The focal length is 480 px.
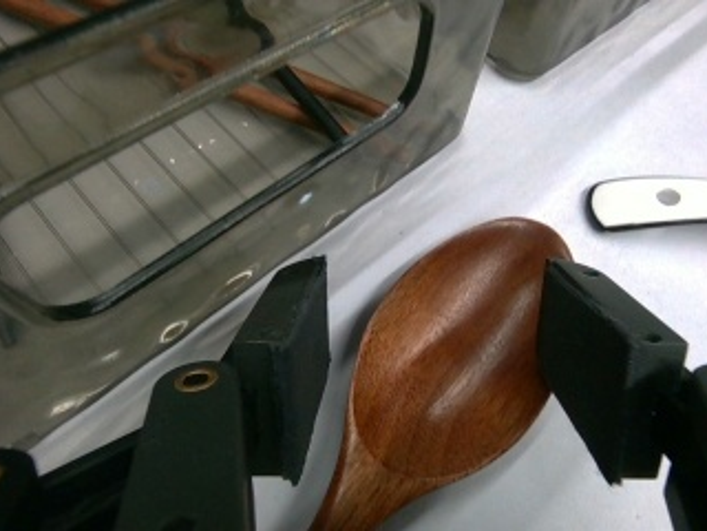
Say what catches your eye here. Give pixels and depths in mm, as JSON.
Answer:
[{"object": "wooden spoon", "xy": [456, 355], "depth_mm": 92}]

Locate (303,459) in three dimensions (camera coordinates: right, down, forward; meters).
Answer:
(-0.008, 0.032, 0.080)

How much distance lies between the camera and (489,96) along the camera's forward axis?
0.158m

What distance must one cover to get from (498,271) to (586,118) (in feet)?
0.296

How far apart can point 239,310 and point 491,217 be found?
74mm

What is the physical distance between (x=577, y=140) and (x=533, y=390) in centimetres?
9.6

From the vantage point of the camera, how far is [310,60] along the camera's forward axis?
0.157 meters

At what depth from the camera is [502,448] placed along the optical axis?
0.093 meters

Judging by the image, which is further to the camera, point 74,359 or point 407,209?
point 407,209

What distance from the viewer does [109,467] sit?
2.49 inches

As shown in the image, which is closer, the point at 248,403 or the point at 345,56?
the point at 248,403

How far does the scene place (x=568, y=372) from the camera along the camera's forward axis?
80mm

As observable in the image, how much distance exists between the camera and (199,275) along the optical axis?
10.0 centimetres

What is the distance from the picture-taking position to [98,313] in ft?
0.279

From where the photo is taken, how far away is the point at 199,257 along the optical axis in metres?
0.095

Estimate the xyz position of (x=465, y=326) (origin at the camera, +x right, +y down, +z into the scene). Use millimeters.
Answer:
(22, 12, 94)

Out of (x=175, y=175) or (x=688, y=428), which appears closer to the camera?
(x=688, y=428)

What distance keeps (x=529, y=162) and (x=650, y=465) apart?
10.2 cm
